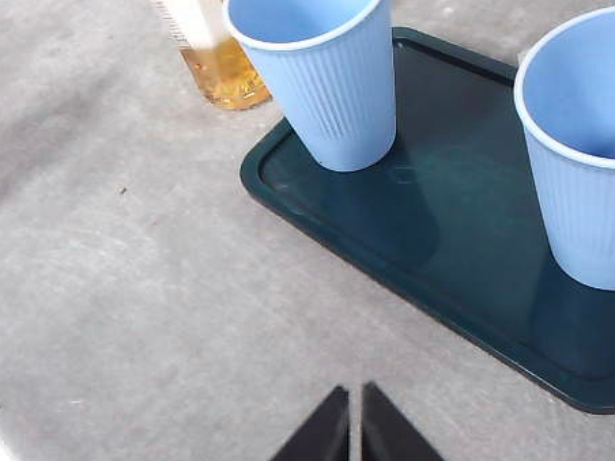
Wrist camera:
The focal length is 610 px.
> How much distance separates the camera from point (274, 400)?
31.0 cm
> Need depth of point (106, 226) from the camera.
41.6 cm
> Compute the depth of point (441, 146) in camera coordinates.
36.6 cm
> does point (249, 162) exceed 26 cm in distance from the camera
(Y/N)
Y
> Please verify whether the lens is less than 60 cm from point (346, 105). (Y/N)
Y
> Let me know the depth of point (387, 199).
35.6 cm
